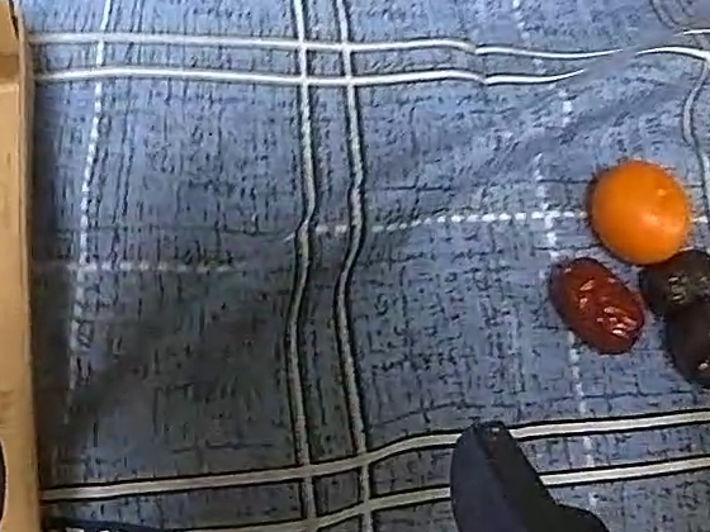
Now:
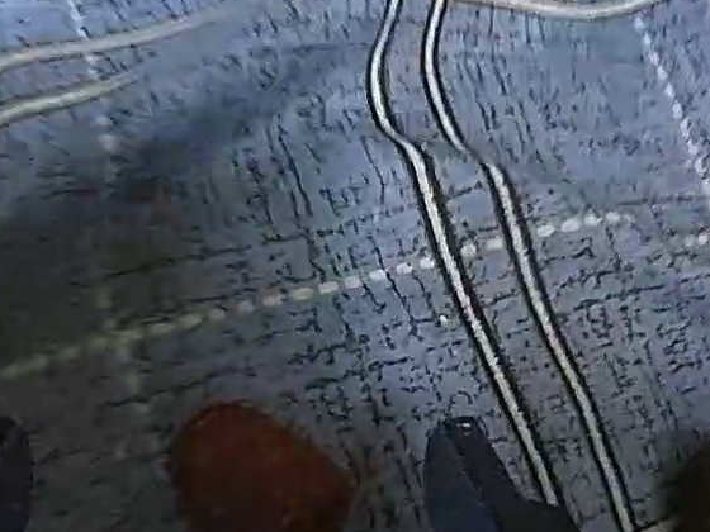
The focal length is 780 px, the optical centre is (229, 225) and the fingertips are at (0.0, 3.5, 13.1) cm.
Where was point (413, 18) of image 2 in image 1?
out of view
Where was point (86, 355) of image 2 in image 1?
[529, 219]
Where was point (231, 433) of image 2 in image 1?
[595, 277]
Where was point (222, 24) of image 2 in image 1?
[611, 61]
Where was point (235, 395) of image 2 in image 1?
[600, 259]
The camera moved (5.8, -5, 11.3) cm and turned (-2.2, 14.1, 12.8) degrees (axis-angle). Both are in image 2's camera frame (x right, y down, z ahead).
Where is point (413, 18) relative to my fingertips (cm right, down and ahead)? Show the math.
Same point in image 1: out of view, so can't triangulate
Depth by eye ≈ 17.1 cm
Right of the camera ≈ 4.2 cm
Down from the camera ≈ -4.8 cm
From the fingertips = (right, down, depth) - fingertips = (4.2, -4.8, 17.1) - (0.0, 3.5, 13.1) = (4.2, -8.3, 4.0) cm
Would the fingertips close on that exact spot? no
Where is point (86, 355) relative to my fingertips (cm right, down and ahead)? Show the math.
Same point in image 1: (529, 219)
Lens distortion: too large to triangulate
Depth by eye ≈ 13.9 cm
Right of the camera = (x - centre x) · depth / focal length = (86 - 229) · 13.9 / 780 = -2.5 cm
Down from the camera = (y - centre y) · depth / focal length = (355 - 225) · 13.9 / 780 = 2.3 cm
From the fingertips = (right, down, depth) - fingertips = (-2.5, 2.3, 13.9) - (0.0, 3.5, 13.1) = (-2.5, -1.2, 0.8) cm
Would the fingertips close on that exact spot? maybe
